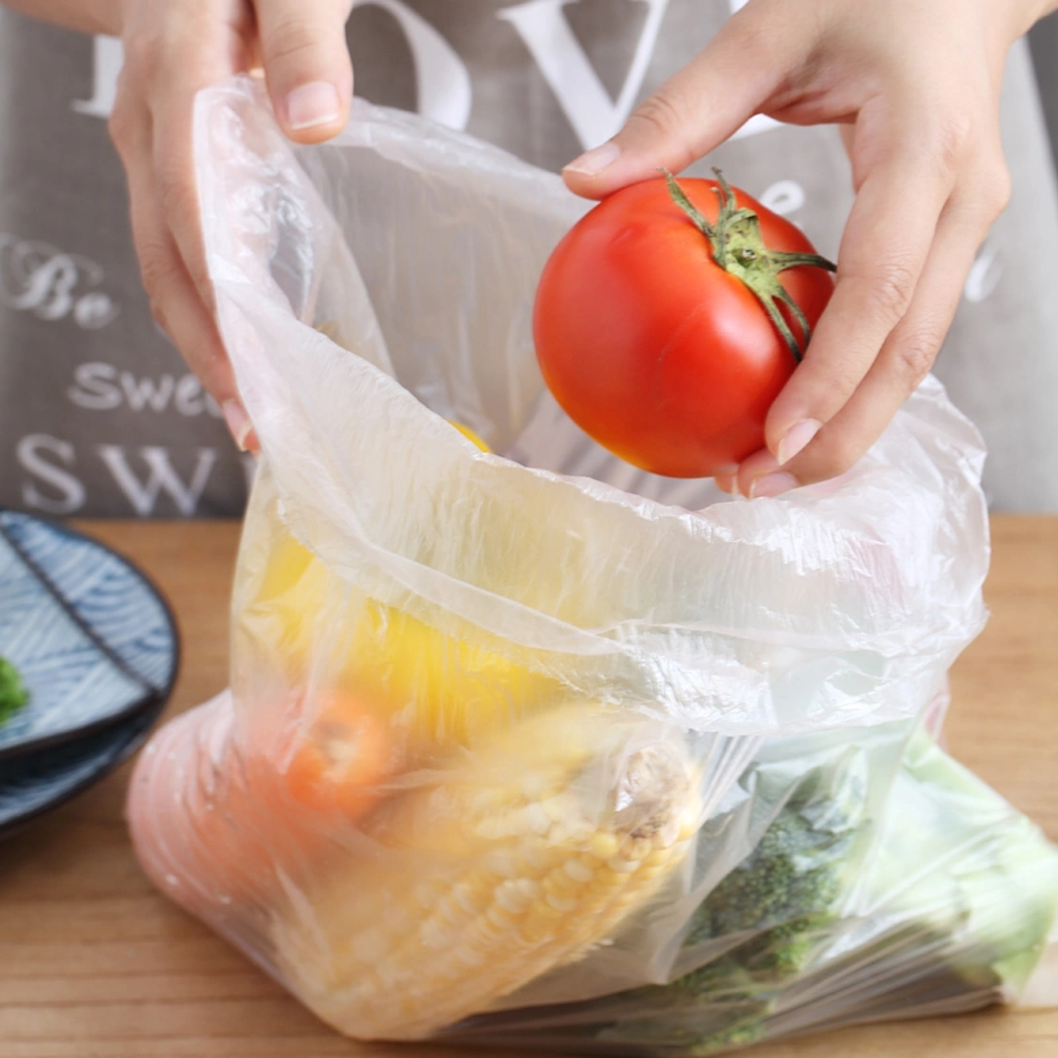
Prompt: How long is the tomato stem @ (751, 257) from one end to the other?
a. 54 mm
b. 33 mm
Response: a

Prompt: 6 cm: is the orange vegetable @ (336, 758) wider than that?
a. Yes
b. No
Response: b

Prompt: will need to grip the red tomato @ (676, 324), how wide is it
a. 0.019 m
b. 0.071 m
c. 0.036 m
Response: b

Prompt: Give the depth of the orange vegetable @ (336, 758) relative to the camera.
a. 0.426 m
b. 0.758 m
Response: a

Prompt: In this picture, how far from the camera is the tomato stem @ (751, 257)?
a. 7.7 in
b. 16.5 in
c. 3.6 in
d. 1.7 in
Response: b

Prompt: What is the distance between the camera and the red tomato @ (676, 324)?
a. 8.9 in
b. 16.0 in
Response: b

